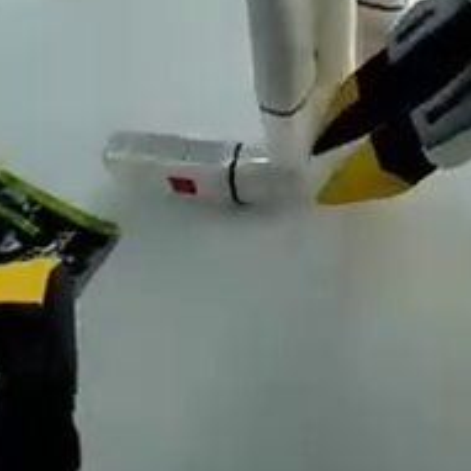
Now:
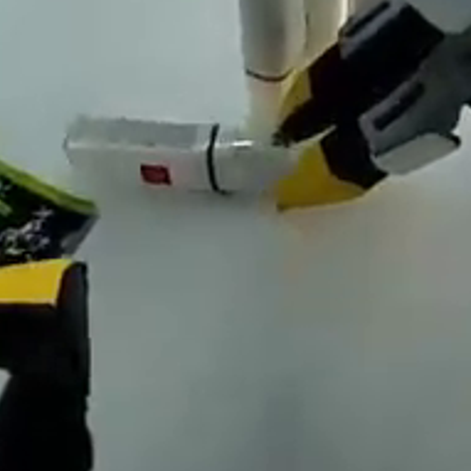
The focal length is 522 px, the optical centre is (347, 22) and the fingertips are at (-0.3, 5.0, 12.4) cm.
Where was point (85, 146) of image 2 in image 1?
[123, 157]
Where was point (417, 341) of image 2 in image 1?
[429, 346]
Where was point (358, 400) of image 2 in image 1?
[370, 400]
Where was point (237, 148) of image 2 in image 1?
[257, 165]
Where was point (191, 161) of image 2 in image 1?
[215, 175]
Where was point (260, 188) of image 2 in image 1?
[282, 198]
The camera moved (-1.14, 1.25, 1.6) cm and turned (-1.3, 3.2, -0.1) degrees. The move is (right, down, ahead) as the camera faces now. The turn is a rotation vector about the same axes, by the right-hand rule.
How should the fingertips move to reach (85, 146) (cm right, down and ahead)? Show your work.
Same point in image 1: (123, 157)
Lens distortion: too large to triangulate
Depth ≈ 24.3 cm
Right of the camera ≈ -13.7 cm
Down from the camera ≈ 6.5 cm
Offset = (right, down, depth) − fingertips = (-13.7, 6.5, 24.3) − (-0.3, 5.0, 12.4) = (-13.4, 1.5, 11.9) cm
Between the fingers? no
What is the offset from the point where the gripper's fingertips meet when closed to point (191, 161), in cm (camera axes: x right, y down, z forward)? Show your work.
Same point in image 1: (215, 175)
Lens distortion: too large to triangulate
Depth ≈ 24.1 cm
Right of the camera ≈ -7.6 cm
Down from the camera ≈ 6.8 cm
Offset = (right, down, depth) − fingertips = (-7.6, 6.8, 24.1) − (-0.3, 5.0, 12.4) = (-7.3, 1.8, 11.7) cm
Between the fingers? no
